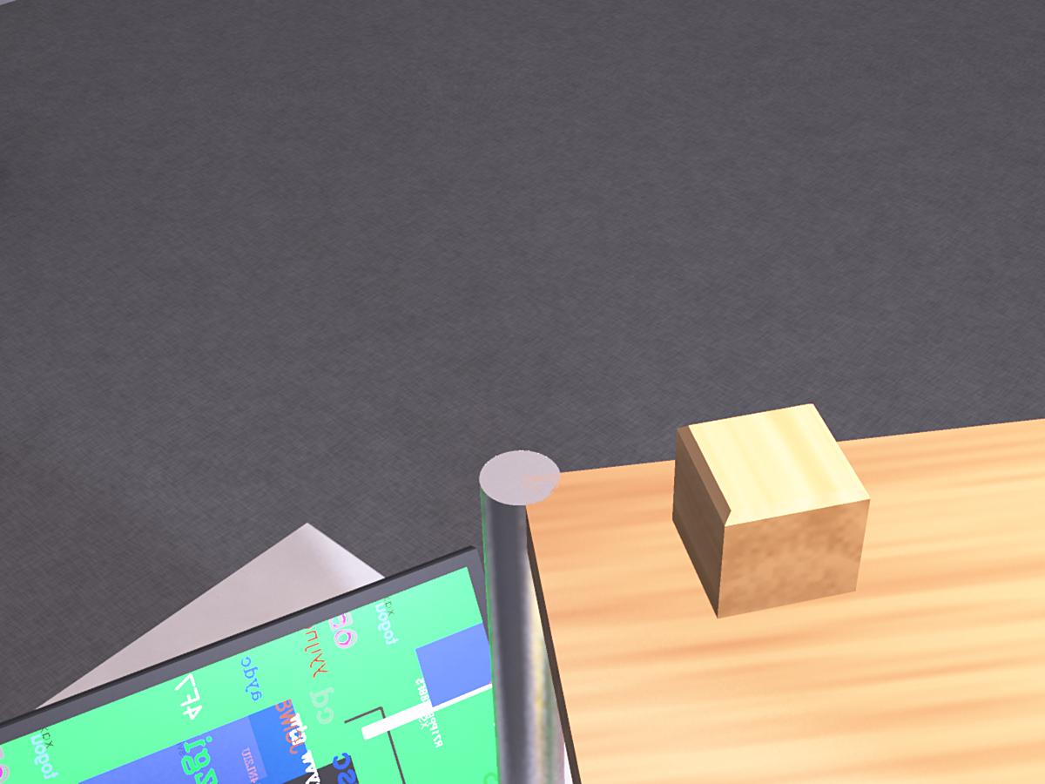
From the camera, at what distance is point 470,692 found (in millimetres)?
866

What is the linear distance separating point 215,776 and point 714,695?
2.088 feet

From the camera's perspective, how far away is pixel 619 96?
302.7 cm

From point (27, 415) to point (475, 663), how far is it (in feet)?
5.270

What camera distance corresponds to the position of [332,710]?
2.741 ft

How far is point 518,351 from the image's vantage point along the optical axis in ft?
7.832

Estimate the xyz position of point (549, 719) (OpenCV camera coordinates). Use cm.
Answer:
(0.5, 6.5, 30.1)

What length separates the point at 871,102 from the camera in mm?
2981

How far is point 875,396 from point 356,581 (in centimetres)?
134.8

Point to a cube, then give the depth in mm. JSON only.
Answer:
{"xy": [768, 510], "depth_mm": 227}

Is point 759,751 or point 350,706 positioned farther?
point 350,706

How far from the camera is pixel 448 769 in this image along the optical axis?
2.833 feet

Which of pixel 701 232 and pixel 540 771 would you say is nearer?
pixel 540 771

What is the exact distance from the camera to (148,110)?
3.034 m

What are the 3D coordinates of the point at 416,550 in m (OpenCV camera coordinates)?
(-0.143, 0.215, 2.050)

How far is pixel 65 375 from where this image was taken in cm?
237.1

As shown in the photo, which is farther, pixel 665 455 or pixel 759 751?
pixel 665 455

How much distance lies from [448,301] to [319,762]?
1699 millimetres
